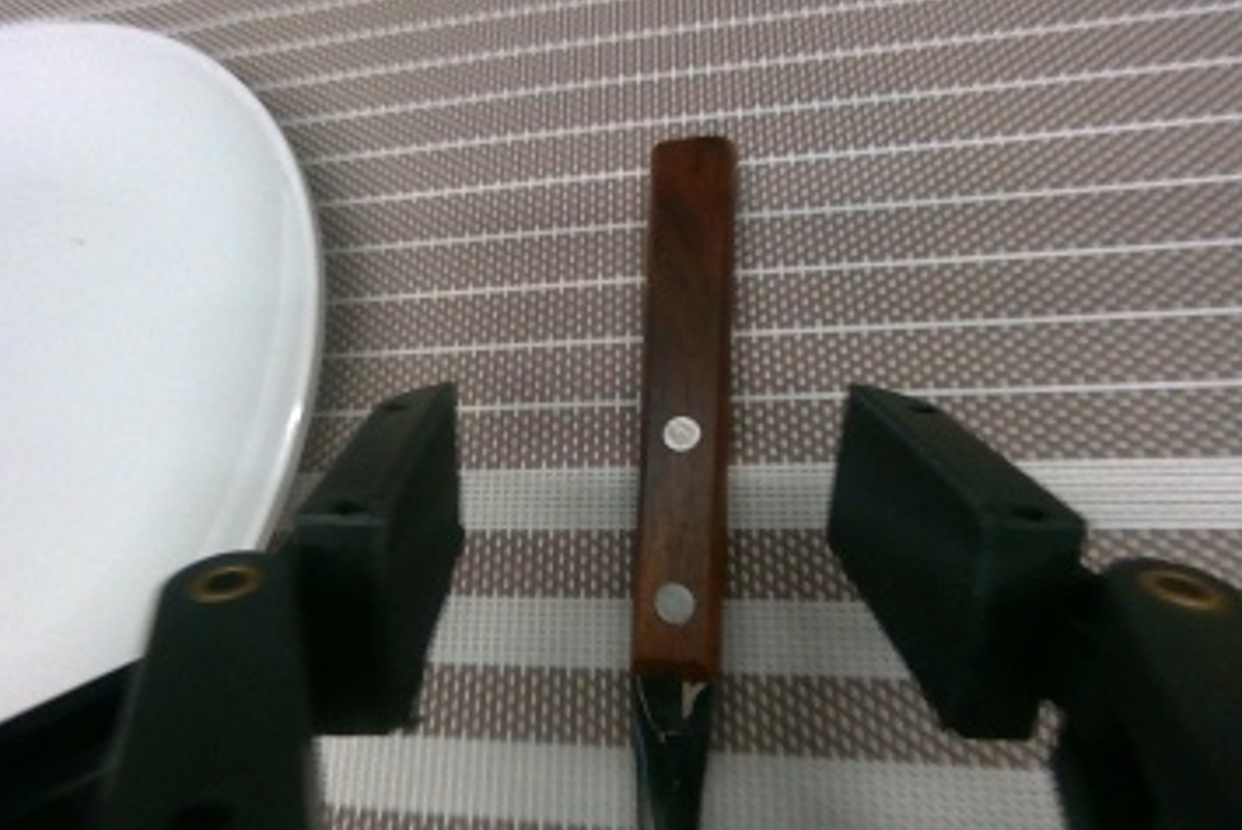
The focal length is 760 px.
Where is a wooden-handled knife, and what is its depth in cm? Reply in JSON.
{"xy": [690, 236], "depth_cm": 13.7}
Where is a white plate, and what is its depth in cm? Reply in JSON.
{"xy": [75, 285], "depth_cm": 17.0}
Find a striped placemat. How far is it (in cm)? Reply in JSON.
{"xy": [1030, 152], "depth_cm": 13.7}
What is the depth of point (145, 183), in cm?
17.4
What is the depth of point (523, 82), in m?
0.169
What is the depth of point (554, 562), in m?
0.127
